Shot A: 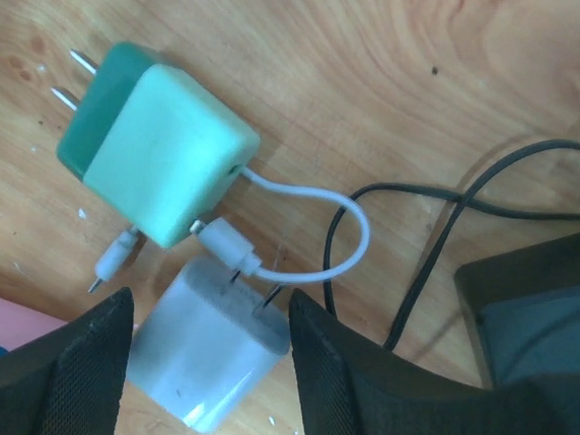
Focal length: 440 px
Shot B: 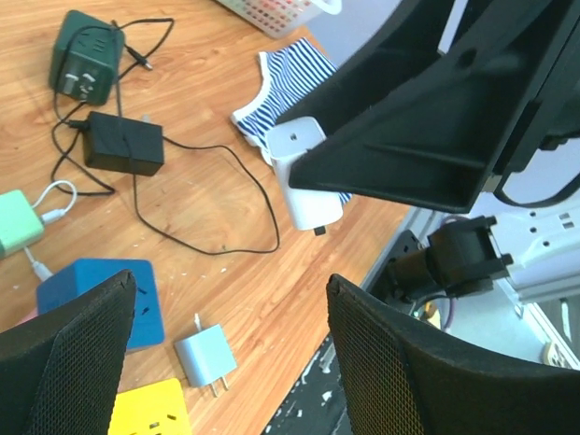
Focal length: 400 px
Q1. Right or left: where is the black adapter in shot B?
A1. left

